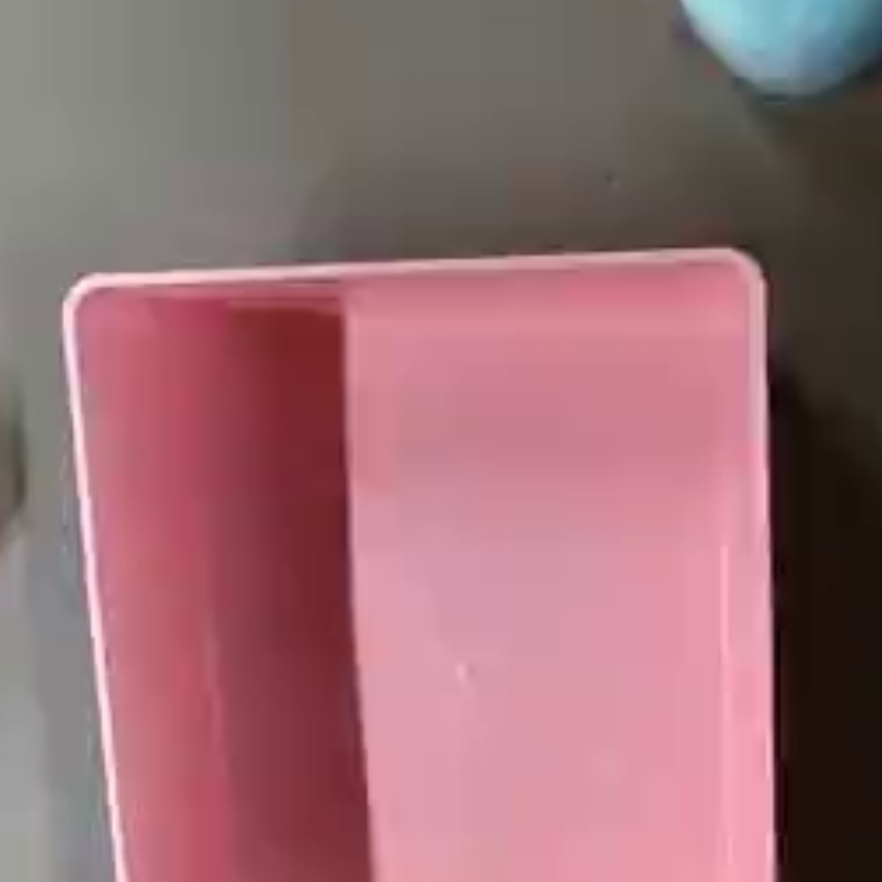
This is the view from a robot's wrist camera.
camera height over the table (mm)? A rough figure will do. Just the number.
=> 570
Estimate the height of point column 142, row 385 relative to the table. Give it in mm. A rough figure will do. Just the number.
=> 64
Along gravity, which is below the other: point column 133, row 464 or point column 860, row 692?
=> point column 860, row 692
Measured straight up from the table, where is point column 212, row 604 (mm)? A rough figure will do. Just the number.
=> 18
